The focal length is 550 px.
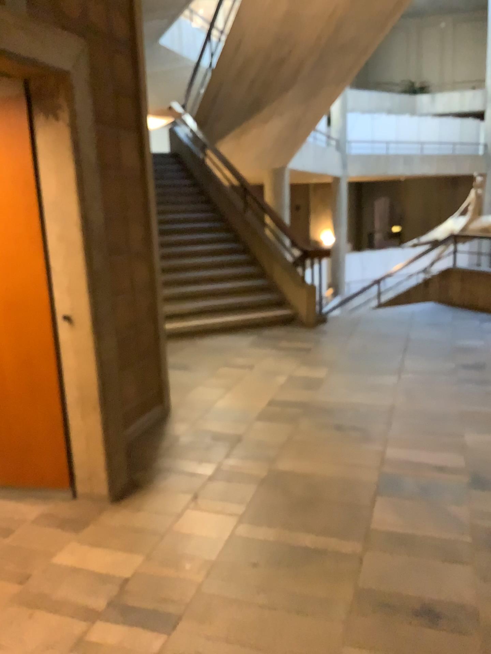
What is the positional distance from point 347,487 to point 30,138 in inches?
91.3

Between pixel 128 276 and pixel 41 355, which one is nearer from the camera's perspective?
pixel 41 355

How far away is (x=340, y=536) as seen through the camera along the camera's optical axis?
2.50 meters

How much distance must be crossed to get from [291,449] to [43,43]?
2.48m

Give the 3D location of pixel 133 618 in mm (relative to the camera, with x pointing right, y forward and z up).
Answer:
(-416, 2068, -1114)

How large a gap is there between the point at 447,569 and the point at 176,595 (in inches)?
43.1

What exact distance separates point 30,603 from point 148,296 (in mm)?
2082

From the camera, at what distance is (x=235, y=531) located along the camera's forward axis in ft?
8.46

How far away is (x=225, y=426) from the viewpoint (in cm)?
376

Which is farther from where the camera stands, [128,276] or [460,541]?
[128,276]

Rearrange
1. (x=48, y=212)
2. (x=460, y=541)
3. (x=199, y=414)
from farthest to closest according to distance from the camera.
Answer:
(x=199, y=414) → (x=48, y=212) → (x=460, y=541)

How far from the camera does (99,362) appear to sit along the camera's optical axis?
2715mm

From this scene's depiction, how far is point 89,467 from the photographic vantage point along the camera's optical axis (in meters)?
2.88

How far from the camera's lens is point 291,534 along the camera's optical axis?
2535 millimetres

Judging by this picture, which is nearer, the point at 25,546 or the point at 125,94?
the point at 25,546

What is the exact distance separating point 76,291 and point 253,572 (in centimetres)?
151

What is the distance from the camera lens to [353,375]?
4.68 meters

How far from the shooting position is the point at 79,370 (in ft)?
9.06

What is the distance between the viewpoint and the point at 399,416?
3789 millimetres

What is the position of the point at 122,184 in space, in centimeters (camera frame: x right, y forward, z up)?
(-76, 345, 85)

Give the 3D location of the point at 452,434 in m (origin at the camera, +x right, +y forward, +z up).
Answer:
(1.31, 3.48, -0.72)

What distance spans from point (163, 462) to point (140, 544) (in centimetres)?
80

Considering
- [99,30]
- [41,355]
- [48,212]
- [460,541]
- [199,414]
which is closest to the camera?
[460,541]
